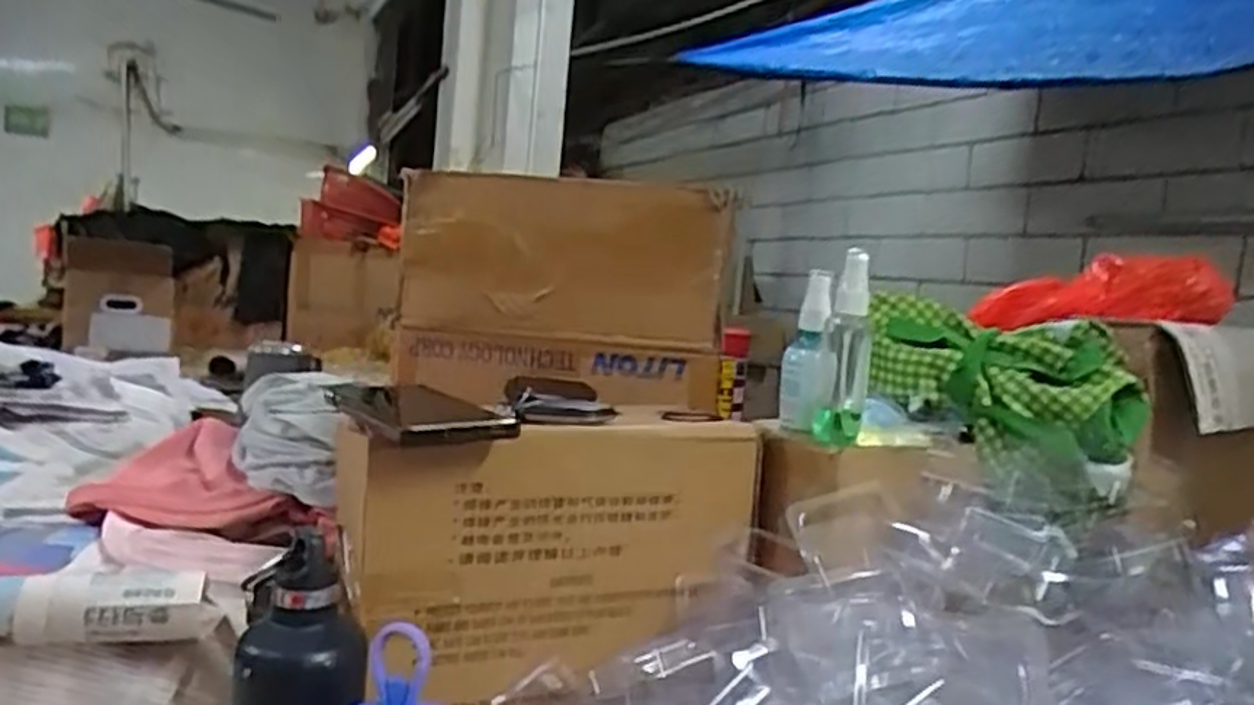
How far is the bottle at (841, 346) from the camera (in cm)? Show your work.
Endpoints: (864, 249), (832, 444)
Real size ≈ 14.0 cm
Size in pixels = √((864 − 832)² + (444 − 249)²) = 198 px
Focal length ≈ 910 px
Distance from the camera = focal length × real size ÷ size in pixels = 910 × 14.0 ÷ 198 = 64.3 cm
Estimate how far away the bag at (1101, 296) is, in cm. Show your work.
Endpoints: (970, 309), (1236, 300)
Real size ≈ 23.1 cm
Size in pixels = √((1236 − 970)² + (309 − 300)²) = 266 px
Distance from the camera = focal length × real size ÷ size in pixels = 910 × 23.1 ÷ 266 = 79.0 cm
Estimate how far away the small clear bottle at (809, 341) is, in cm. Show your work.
Endpoints: (816, 269), (804, 433)
Real size ≈ 12.2 cm
Size in pixels = √((816 − 804)² + (433 − 269)²) = 164 px
Distance from the camera = focal length × real size ÷ size in pixels = 910 × 12.2 ÷ 164 = 67.7 cm
